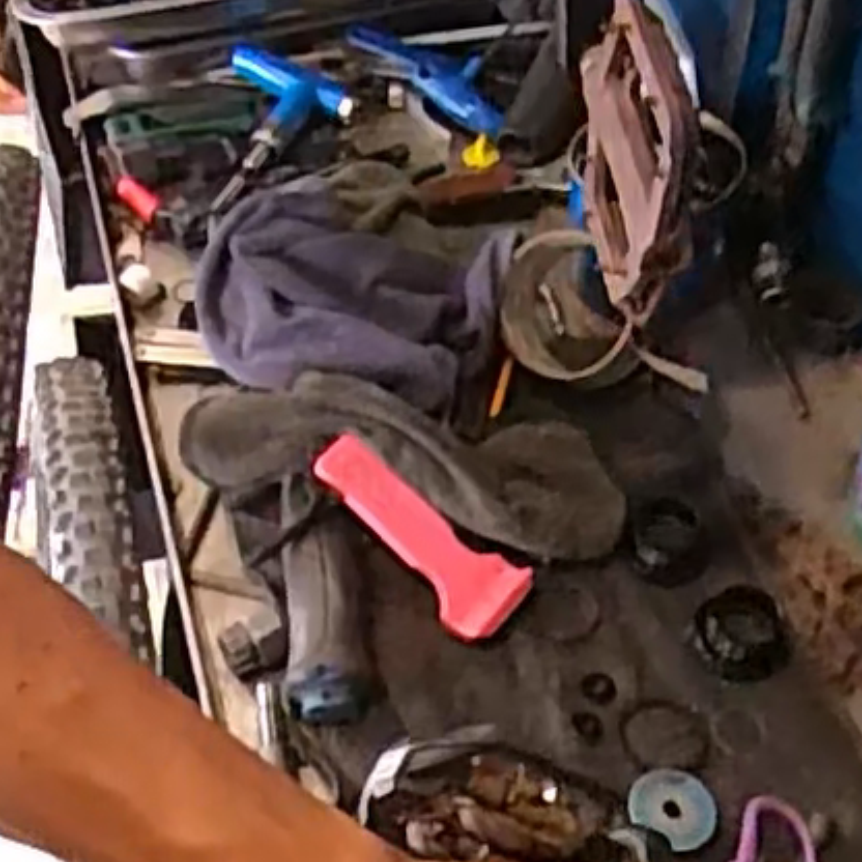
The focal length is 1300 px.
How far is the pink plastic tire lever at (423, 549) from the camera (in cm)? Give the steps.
Endpoints: (313, 463), (511, 617)
Actual size ≈ 12.4 cm
Size in pixels = √((511 - 313)² + (617 - 463)²) = 251 px
Depth = focal length · actual size / size in pixels = 1300 · 12.4 / 251 = 64.2 cm
